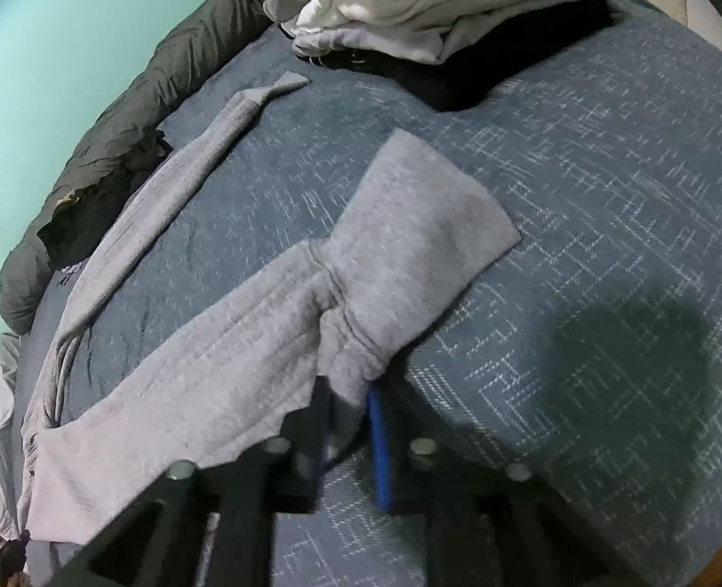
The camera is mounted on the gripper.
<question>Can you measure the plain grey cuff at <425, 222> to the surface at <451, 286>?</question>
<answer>about 2.9 cm</answer>
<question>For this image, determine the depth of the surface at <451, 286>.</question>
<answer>about 12.1 cm</answer>
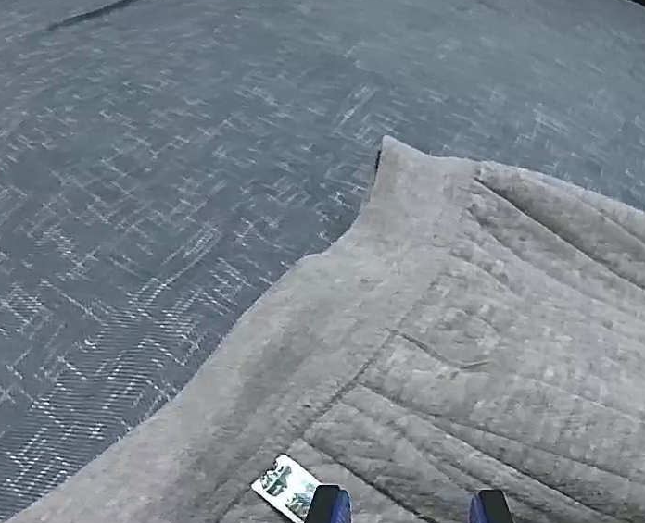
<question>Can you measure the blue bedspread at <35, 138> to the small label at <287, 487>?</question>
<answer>about 21.8 cm</answer>
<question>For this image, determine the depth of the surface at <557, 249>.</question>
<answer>about 21.7 cm</answer>
